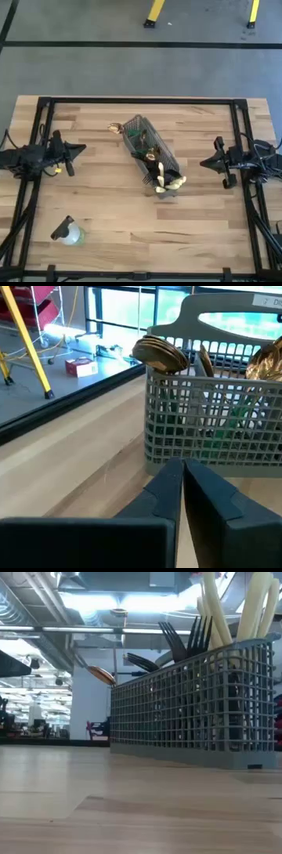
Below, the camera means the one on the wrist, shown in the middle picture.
Question: For this image, determine the depth of the green utensil at pixel [236, 420].
Answer: Approx. 0.303 m

Question: Say the depth of the gold spoons at pixel [158, 356].
Answer: Approx. 0.216 m

Question: Please tell me the depth of the spot at [244, 399] as seen from the camera.
Answer: Approx. 0.284 m

Question: How much distance separates the camera from the spot at [126, 485]?
Answer: Approx. 0.324 m

Question: How far would I have to move to get from the green utensil at pixel [236, 420] to the gold spoons at pixel [158, 356] in a straight line?
Answer: Approx. 0.144 m

